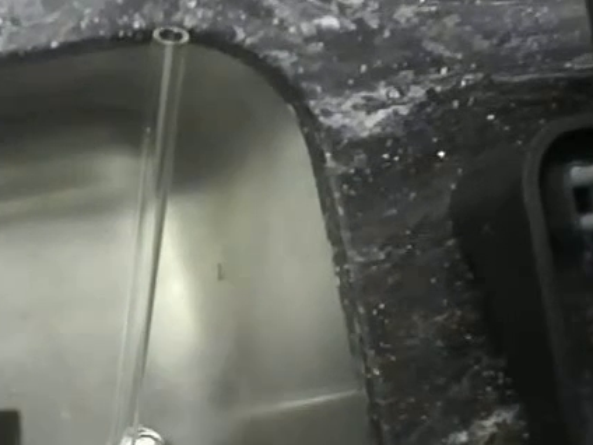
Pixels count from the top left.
Looking through the camera, the straw seen at 148,253 is about 41 centimetres away.
As for the surface at 294,377 and the surface at 490,192, the farther away is the surface at 294,377.
From where the picture was taken, the surface at 467,399 is about 31 centimetres away.
The surface at 228,195 has a depth from the camera of 36 centimetres.
